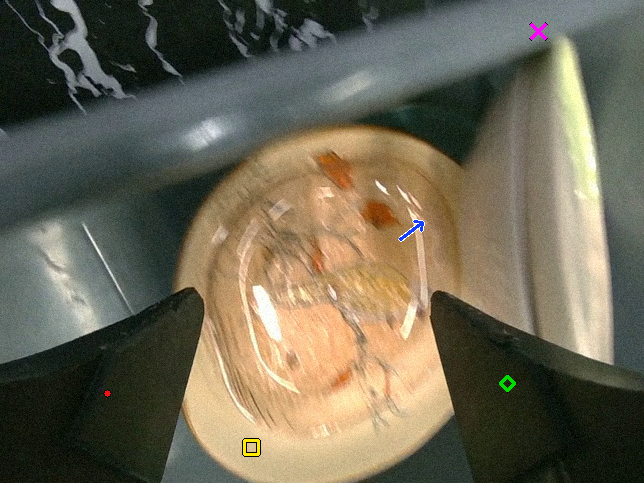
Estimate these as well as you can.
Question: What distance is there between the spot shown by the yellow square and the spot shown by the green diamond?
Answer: 6.0in

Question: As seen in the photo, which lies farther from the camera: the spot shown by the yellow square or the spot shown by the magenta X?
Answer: the spot shown by the yellow square

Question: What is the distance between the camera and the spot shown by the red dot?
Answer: 3.2in

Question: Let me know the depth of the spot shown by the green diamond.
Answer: 3.5in

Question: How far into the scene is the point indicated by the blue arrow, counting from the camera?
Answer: 9.0in

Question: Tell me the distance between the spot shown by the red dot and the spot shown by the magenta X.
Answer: 6.8in

